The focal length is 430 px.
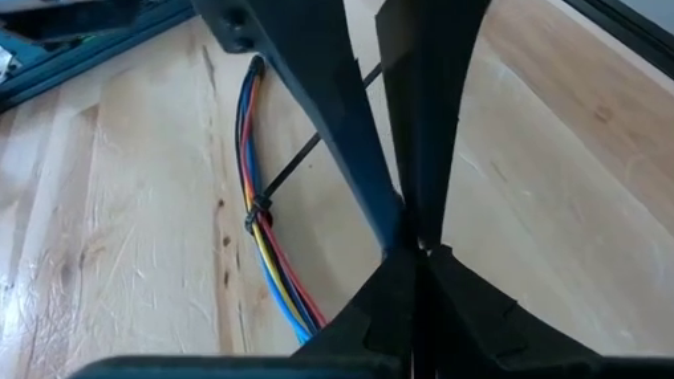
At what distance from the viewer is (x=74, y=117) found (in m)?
0.359

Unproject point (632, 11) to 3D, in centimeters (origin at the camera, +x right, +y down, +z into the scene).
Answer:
(15.7, -9.5, 21.4)

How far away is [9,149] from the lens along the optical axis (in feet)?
1.201

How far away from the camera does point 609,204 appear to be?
16.3cm

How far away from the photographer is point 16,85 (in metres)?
0.395

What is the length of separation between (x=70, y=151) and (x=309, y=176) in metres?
0.207

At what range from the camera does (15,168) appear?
0.345 m

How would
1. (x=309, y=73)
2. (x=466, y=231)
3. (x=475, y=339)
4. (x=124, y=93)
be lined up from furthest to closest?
(x=124, y=93), (x=466, y=231), (x=309, y=73), (x=475, y=339)

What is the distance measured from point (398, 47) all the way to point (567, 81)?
135 mm

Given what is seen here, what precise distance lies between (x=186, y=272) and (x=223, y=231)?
0.027 metres

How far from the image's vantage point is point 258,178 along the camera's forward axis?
0.798 ft

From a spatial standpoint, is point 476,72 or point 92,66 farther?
point 92,66

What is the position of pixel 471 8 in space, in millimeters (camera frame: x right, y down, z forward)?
(31, -41, 95)

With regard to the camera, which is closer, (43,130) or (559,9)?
(559,9)

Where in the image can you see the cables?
(268, 236)

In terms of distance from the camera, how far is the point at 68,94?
38.6cm

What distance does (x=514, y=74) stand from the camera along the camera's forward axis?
0.220 meters

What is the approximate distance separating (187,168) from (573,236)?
21.6 centimetres
